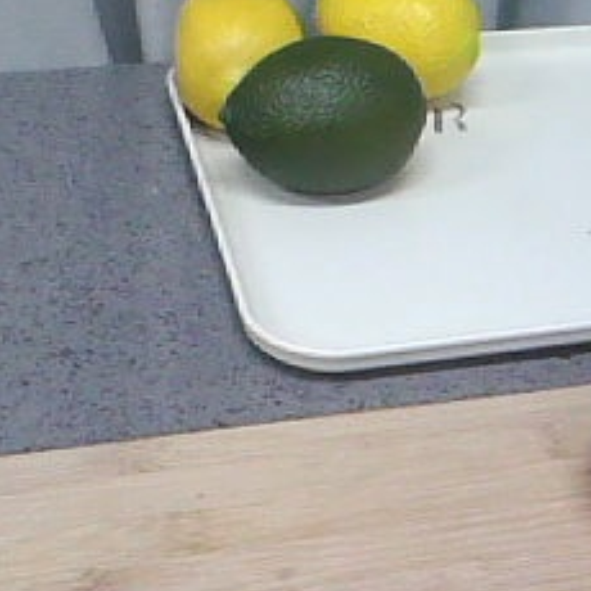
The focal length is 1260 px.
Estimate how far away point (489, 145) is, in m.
0.592
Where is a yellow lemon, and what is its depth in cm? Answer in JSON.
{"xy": [402, 3], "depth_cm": 57.7}
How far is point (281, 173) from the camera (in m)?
0.528
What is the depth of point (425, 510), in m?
0.381
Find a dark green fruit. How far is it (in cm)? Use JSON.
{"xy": [327, 114], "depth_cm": 50.7}
